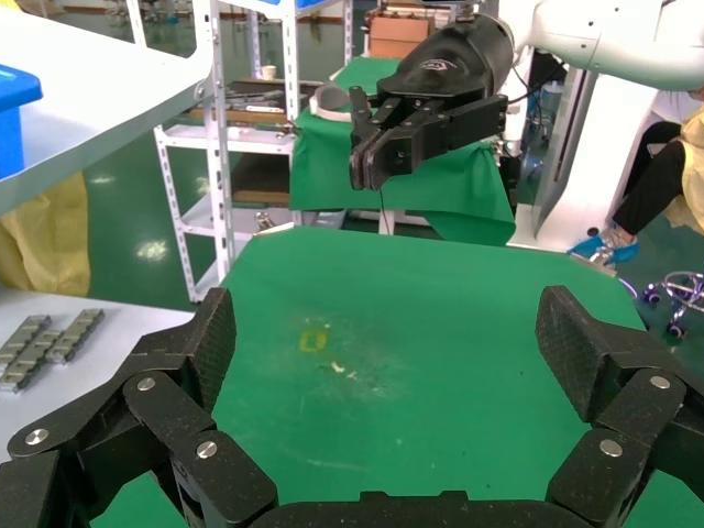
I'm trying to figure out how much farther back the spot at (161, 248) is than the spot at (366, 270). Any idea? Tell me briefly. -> Around 53.6 inches deeper.
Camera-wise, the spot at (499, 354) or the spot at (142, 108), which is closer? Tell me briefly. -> I'd say the spot at (142, 108).
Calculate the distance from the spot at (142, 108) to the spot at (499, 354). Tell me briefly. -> The distance is about 18.8 inches.
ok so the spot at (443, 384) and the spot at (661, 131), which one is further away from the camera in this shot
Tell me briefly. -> The more distant is the spot at (661, 131).
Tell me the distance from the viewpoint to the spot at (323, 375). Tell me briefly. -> 21.3 inches.
